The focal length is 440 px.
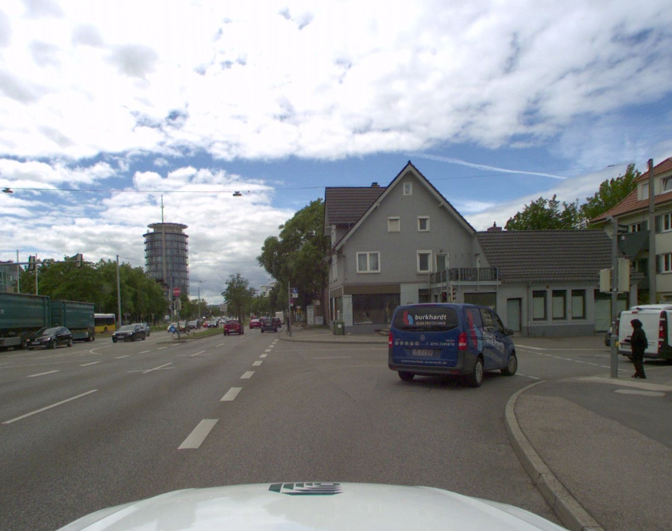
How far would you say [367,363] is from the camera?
1469 cm

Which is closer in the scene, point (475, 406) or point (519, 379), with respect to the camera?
point (475, 406)

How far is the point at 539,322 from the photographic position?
28376mm

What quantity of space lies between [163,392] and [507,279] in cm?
2419

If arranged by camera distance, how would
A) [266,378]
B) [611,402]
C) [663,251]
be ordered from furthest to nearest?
[663,251], [266,378], [611,402]

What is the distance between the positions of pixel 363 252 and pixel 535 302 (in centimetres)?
1158

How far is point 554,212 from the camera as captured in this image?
39.7 m

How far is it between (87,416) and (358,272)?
2585 centimetres

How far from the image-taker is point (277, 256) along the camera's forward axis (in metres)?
48.5

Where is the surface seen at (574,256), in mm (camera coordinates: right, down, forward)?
(15499, -453, 30542)

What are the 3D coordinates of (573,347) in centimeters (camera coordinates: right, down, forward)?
(1185, 414, 2280)

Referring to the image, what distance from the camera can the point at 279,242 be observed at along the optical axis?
1915 inches

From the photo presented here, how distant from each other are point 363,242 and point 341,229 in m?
3.94

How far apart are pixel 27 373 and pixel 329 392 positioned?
33.1 feet

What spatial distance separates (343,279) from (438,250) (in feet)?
23.4

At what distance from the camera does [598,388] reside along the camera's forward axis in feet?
29.6

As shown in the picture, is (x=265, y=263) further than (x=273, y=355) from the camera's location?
Yes

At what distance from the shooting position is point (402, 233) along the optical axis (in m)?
32.3

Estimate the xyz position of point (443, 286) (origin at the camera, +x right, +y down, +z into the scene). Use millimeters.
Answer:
(6924, 1444, 29509)

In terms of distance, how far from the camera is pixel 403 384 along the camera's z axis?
9996mm

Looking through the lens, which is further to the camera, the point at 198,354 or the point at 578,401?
the point at 198,354

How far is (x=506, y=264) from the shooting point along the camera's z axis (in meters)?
29.7

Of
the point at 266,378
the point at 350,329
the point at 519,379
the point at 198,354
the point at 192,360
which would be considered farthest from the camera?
the point at 350,329
